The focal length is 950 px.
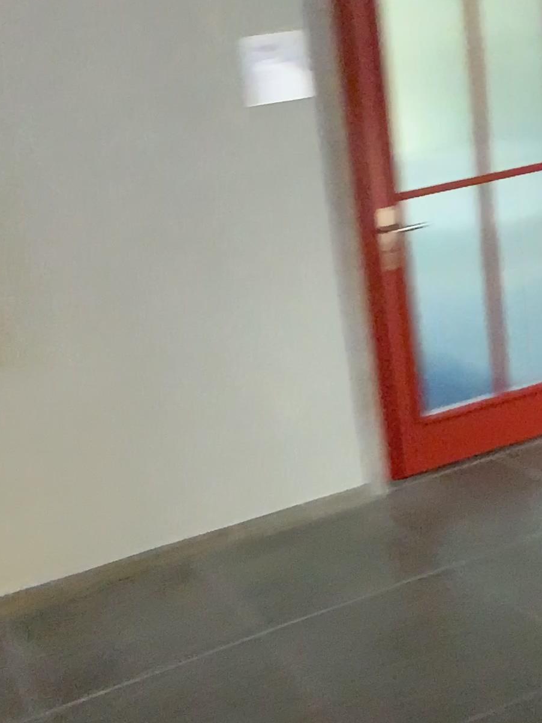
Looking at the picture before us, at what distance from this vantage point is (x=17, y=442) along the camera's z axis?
3112mm

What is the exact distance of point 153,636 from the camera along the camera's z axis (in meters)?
2.89

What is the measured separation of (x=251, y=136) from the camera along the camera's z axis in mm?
3284

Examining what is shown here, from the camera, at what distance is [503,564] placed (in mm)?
3005

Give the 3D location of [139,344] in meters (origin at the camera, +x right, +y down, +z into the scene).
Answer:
(-0.44, -0.06, 3.23)

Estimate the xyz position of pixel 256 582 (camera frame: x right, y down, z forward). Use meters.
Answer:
(-0.05, 0.74, 3.14)

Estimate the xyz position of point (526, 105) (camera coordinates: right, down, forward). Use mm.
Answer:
(1013, -1012, 3851)

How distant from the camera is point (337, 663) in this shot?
2596 mm

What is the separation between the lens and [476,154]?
3725 millimetres

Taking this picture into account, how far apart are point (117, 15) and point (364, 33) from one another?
87 cm

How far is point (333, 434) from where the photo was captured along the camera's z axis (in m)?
3.61

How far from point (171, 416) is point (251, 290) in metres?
0.52

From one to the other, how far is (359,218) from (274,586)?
1340 millimetres

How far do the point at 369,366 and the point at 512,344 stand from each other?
0.93 metres

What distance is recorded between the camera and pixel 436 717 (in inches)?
90.6

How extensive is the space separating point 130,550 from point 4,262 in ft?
3.55

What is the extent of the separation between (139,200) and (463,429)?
5.44 feet

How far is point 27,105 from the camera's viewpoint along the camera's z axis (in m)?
2.96
